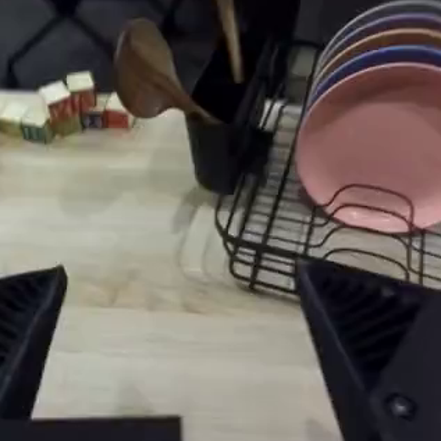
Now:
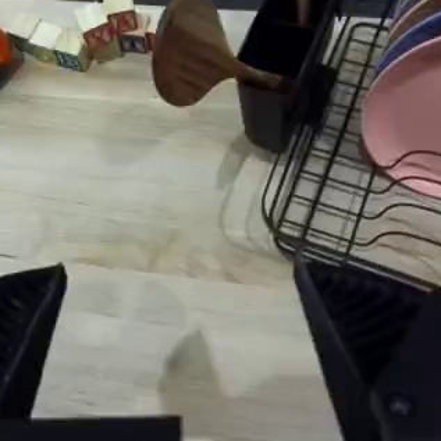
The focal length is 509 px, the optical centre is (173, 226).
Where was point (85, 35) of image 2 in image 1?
[50, 108]
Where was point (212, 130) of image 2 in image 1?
[166, 186]
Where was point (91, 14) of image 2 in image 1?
[55, 92]
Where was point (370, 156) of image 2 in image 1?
[310, 197]
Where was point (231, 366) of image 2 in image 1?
[195, 393]
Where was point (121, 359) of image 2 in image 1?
[80, 394]
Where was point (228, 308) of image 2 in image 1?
[189, 337]
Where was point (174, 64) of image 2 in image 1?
[132, 82]
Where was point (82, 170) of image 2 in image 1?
[43, 221]
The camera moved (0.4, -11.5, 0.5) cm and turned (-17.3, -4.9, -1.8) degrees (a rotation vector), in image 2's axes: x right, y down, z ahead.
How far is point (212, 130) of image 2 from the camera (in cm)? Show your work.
Same point in image 1: (166, 186)
Lens distortion: small
With the camera's turn undone = (166, 186) rotated by (17.3, 4.9, 1.8) degrees = (215, 23)
Disparity in y = 23 - 130 = -107 px
Pixels from centre = 23 - 226 = -203 px
Depth = (focal length * move down - pixels from centre * move ahead) / disparity = (509 * (-11.5) - (-203) * 0.5) / (-107) = (-5853.5 - (-101.5)) / (-107) = -5752 / (-107) = 53.8 cm
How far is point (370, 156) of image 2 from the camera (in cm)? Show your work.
Same point in image 1: (310, 197)
Lens distortion: small
With the camera's turn undone = (310, 197) rotated by (17.3, 4.9, 1.8) degrees = (373, 37)
Disparity in y = 37 - 156 = -119 px
Pixels from centre = 37 - 226 = -189 px
Depth = (focal length * move down - pixels from centre * move ahead) / disparity = (509 * (-11.5) - (-189) * 0.5) / (-119) = (-5853.5 - (-94.5)) / (-119) = -5759 / (-119) = 48.4 cm
